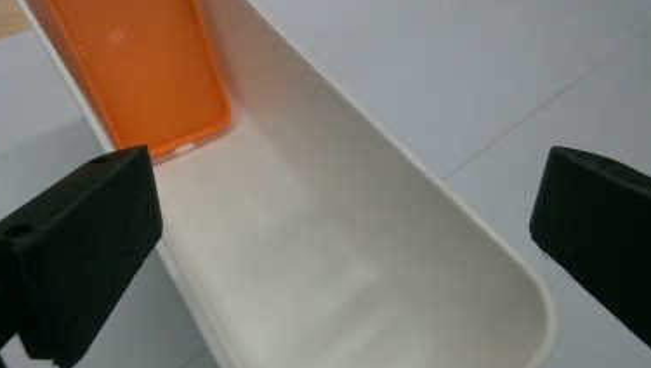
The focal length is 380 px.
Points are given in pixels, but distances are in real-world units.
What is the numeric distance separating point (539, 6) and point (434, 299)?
1.180 feet

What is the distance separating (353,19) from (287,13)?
61 millimetres

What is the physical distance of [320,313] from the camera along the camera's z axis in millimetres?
199

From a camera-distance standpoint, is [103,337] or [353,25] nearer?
[103,337]

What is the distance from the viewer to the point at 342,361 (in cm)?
18.8

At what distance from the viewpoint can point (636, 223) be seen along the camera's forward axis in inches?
2.60

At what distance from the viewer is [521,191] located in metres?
0.258

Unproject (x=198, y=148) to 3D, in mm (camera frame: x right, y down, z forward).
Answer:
(-84, -24, 249)

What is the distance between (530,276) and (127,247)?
118mm

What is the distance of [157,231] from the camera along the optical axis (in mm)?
87

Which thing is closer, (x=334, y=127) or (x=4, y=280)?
(x=4, y=280)

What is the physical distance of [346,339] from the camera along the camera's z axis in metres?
0.193

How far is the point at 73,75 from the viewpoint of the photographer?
0.650ft

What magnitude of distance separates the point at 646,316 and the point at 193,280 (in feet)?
0.618

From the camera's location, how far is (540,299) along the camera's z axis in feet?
0.392

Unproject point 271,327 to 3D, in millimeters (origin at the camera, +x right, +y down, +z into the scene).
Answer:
(-28, 74, 193)

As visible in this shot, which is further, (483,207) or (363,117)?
(483,207)
